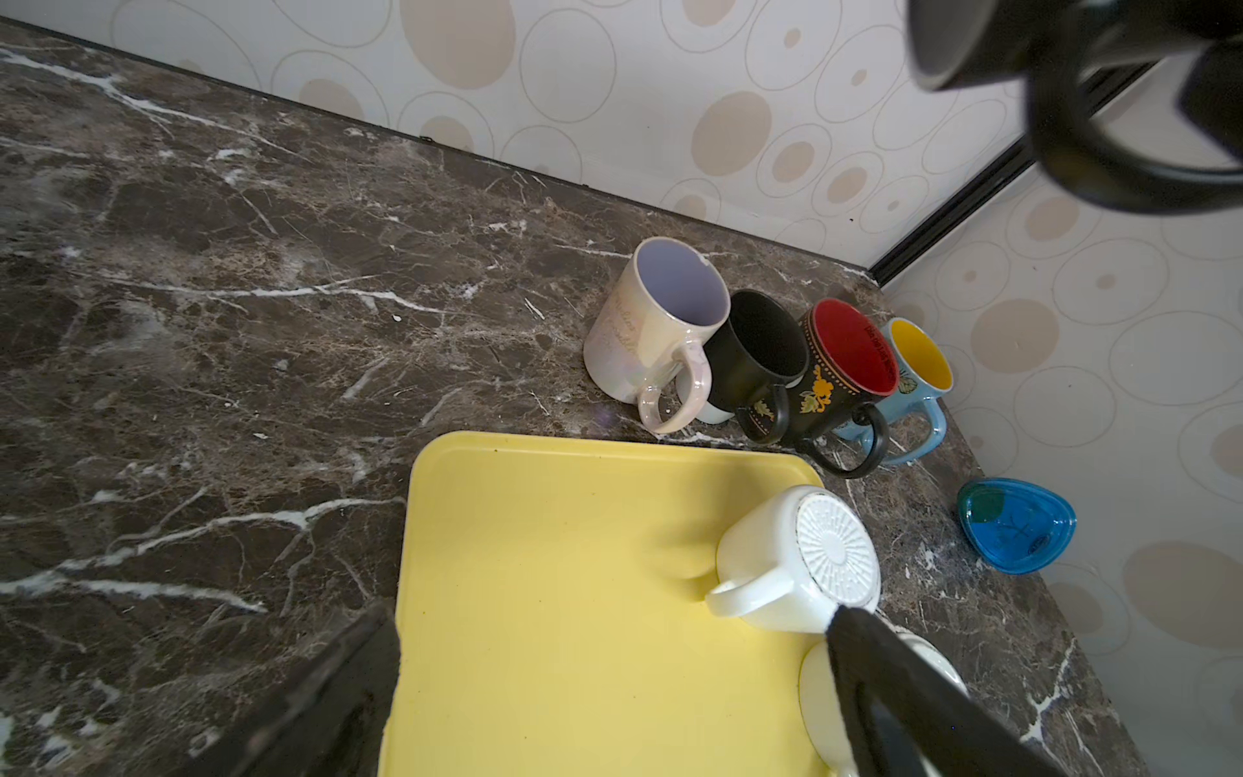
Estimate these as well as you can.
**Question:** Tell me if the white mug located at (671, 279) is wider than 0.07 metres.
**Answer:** Yes.

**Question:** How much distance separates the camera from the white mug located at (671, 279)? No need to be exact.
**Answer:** Somewhere near 0.38 metres.

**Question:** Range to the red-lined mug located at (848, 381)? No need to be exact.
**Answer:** 0.38 metres, roughly.

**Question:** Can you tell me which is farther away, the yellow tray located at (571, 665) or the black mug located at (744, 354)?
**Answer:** That's the black mug.

